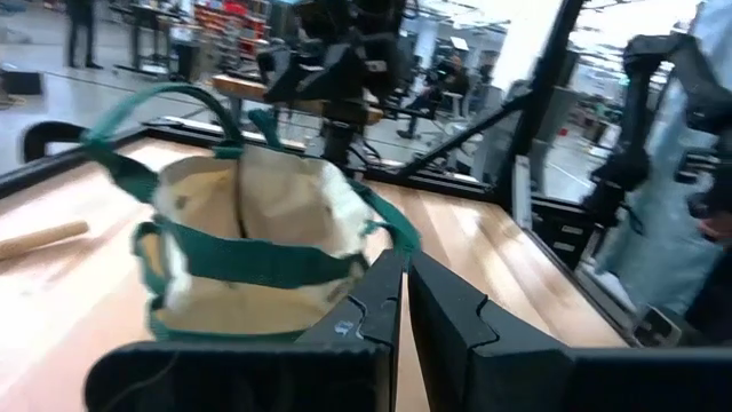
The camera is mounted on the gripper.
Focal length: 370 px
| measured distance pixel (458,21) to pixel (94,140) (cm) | 445.9 |
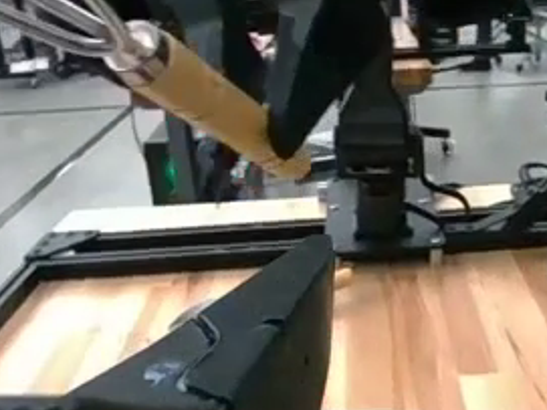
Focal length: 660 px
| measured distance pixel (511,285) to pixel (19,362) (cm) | 46.0 |
